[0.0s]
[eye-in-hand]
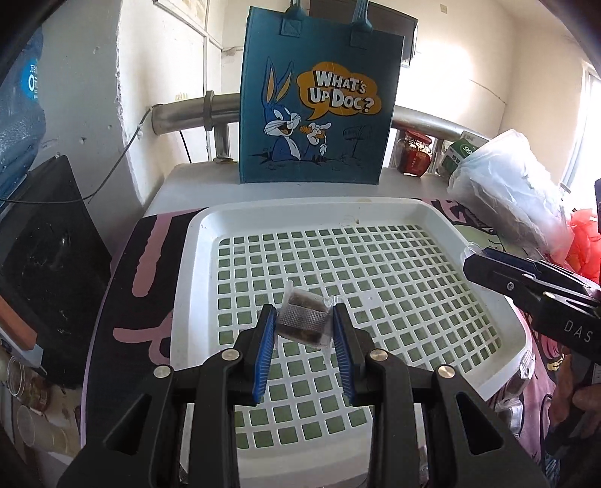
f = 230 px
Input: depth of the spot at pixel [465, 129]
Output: 0.444 m
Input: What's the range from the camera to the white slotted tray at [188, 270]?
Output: 0.171 m
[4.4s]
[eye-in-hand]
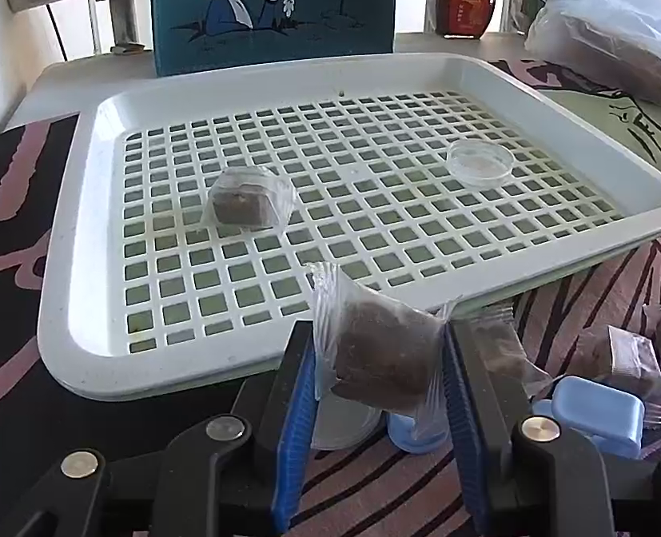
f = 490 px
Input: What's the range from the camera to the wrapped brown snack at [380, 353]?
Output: 0.115 m
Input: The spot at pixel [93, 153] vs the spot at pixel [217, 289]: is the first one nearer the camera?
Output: no
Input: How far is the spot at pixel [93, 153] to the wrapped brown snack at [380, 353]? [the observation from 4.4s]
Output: 0.218 m
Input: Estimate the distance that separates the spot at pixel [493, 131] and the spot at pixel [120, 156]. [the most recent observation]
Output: 0.256 m
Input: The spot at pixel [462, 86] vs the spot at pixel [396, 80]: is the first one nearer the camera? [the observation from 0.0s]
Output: no
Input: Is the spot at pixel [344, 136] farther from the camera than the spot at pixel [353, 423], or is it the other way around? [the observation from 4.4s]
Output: the spot at pixel [344, 136]
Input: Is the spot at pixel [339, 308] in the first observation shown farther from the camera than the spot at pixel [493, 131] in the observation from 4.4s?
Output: no
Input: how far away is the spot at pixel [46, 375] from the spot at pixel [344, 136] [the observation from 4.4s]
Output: 0.228 m
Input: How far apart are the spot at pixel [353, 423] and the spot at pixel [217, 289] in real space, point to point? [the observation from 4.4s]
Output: 0.080 m
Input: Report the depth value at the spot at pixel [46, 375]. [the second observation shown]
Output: 0.178 m
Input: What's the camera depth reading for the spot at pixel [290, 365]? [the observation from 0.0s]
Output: 0.150 m
